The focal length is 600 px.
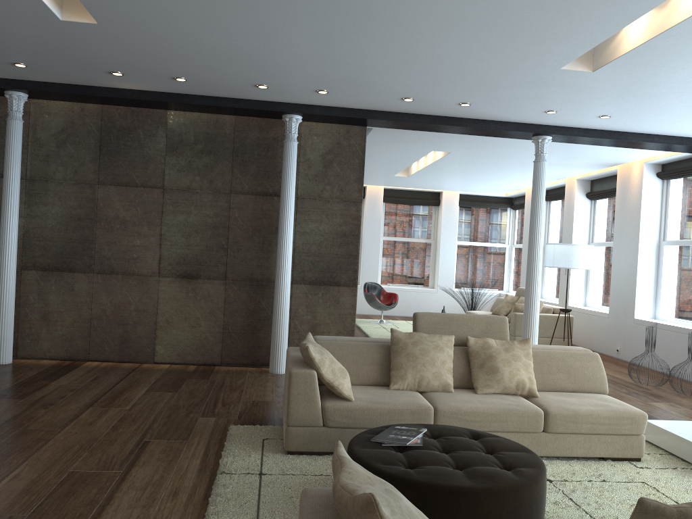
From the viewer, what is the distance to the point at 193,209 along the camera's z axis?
6871 millimetres

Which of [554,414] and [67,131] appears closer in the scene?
[554,414]

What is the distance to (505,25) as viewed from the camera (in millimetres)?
4083

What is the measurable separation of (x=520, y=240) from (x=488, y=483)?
12089 mm

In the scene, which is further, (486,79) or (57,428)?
(486,79)

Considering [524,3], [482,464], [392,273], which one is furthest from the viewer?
[392,273]

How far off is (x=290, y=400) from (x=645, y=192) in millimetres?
7210

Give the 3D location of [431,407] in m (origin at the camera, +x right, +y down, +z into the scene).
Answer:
(0.58, 1.01, 4.09)

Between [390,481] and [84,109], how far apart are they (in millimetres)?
5713

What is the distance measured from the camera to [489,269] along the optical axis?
48.0 ft

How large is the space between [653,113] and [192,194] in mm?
5009

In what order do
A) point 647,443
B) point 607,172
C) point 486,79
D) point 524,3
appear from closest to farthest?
point 524,3 → point 647,443 → point 486,79 → point 607,172

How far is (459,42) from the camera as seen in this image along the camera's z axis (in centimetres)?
446

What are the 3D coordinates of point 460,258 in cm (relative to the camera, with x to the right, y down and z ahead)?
(278, -2, 1456)

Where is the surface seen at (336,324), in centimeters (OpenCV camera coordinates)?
(-12, 76, 708)

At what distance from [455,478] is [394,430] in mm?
676

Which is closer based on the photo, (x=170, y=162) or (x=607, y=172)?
(x=170, y=162)

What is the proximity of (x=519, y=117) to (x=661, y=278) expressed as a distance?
402 cm

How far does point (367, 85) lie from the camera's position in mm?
5714

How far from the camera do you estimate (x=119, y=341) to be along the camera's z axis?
6801mm

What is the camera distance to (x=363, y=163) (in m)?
7.09

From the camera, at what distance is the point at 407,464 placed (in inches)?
118

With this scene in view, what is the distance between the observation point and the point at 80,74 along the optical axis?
591 cm
